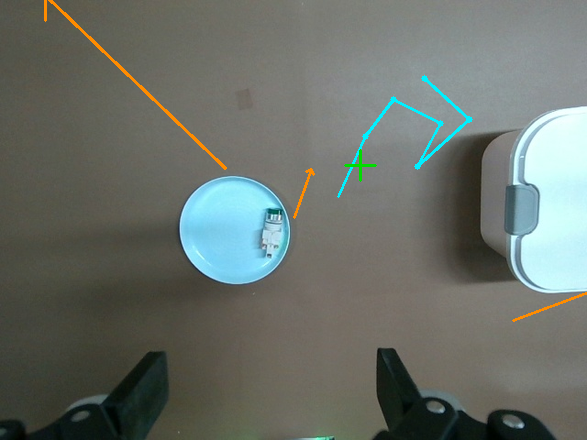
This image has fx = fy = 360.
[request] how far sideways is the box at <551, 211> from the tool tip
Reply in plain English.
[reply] The off-center distance of the box at <551, 211> from the gripper centerline is 33.1 centimeters right.
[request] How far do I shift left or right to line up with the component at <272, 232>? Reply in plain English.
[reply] I need to move sideways to line up with the component at <272, 232>, and the move is 2.9 centimeters left.
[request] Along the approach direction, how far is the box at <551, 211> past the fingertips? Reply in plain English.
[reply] The along-axis distance from the fingertips to the box at <551, 211> works out to 28.6 centimeters.
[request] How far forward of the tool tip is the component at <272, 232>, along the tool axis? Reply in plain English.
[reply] Moving straight along its axis, the tool tip reaches the level of the component at <272, 232> after 41.6 centimeters.
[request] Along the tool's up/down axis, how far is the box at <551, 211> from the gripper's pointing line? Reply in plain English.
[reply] On the wrist cam picture, the box at <551, 211> is away from where the fingers aim, vertically, by 5.3 centimeters up.
